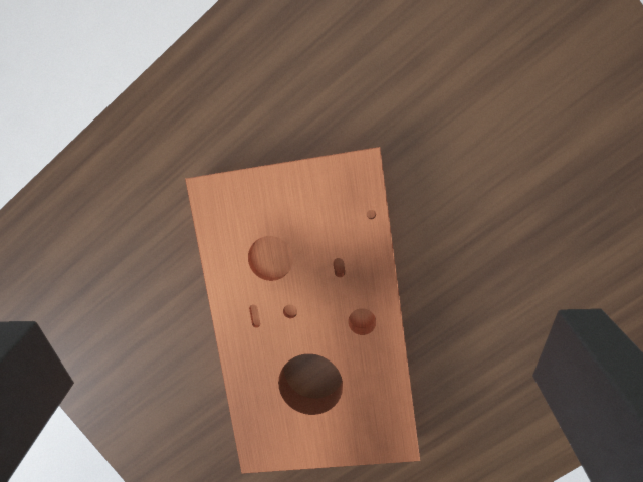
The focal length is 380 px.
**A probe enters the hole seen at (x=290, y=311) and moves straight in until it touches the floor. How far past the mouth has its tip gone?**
About 0.2 inches

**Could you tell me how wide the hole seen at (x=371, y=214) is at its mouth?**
About 0.2 inches

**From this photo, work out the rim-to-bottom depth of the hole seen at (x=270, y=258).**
About 0.3 inches

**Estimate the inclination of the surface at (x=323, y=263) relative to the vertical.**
About 90°

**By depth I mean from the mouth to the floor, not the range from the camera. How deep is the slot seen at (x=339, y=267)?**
About 0.4 inches

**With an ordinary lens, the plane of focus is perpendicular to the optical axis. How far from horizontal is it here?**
About 9°

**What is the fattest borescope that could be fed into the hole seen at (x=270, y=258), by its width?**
About 1.0 inches

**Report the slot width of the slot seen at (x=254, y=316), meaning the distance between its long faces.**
About 0.2 inches

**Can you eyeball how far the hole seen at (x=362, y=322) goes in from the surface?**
About 0.4 inches

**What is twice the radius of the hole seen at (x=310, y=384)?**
About 1.5 inches

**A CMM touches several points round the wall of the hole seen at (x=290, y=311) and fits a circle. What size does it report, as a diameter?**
About 0.3 inches

